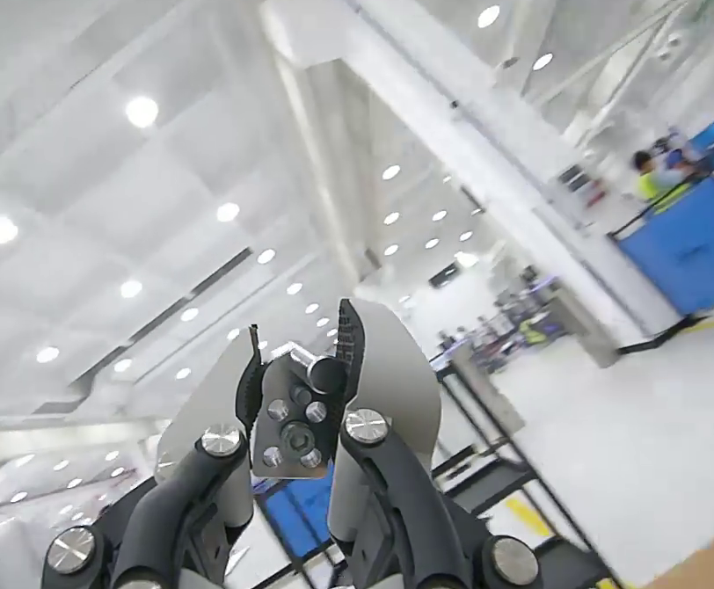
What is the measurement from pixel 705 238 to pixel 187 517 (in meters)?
3.503

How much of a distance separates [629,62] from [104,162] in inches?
192.63

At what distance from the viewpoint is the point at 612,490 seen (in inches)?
81.29

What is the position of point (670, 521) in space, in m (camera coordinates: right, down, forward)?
(1.232, 0.880, 1.615)

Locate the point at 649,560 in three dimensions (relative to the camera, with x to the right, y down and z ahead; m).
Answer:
(1.089, 0.978, 1.517)

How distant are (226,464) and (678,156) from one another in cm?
368.9

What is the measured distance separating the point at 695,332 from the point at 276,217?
3746 millimetres

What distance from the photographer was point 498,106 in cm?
295.1

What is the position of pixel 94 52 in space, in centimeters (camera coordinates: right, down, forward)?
(-152.6, -143.3, 236.9)

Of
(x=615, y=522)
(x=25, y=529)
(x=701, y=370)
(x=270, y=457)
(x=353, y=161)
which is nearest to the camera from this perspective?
(x=270, y=457)

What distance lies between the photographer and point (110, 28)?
234.4 cm

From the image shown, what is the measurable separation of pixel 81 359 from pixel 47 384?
0.445 meters

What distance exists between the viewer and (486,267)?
4.943 m

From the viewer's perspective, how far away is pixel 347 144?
14.268ft

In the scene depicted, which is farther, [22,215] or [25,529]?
[22,215]

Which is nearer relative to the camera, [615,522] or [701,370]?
[615,522]

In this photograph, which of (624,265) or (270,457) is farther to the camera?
(624,265)

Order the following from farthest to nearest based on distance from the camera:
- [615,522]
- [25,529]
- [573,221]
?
[573,221] → [615,522] → [25,529]

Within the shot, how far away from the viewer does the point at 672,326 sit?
297.1cm

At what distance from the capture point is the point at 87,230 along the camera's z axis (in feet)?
10.658

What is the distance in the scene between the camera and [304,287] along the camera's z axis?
5619 millimetres

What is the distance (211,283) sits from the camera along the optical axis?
181.61 inches

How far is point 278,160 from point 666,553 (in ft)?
12.597
